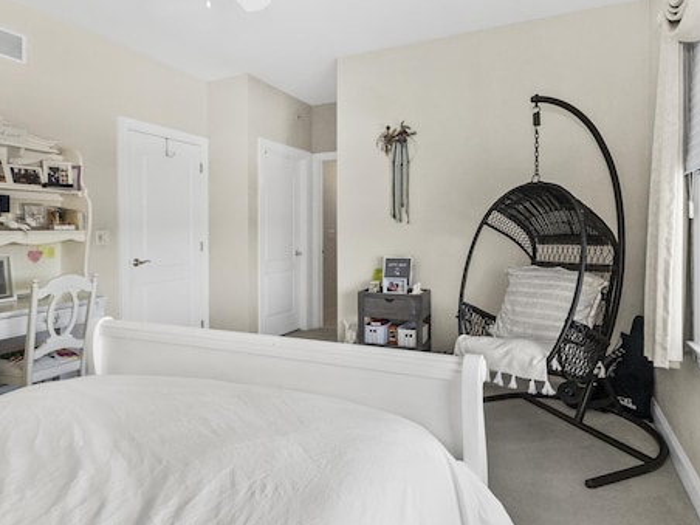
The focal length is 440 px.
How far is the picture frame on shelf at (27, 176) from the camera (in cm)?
275.1
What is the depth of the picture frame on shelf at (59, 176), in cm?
289.6
